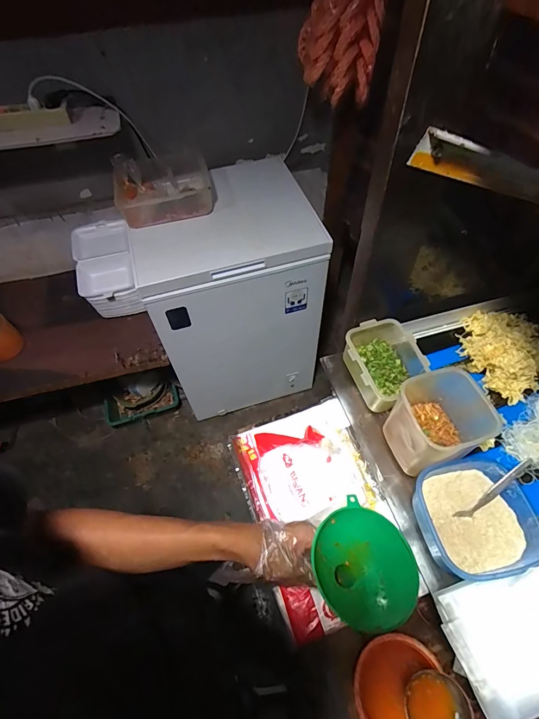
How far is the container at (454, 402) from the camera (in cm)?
46.2
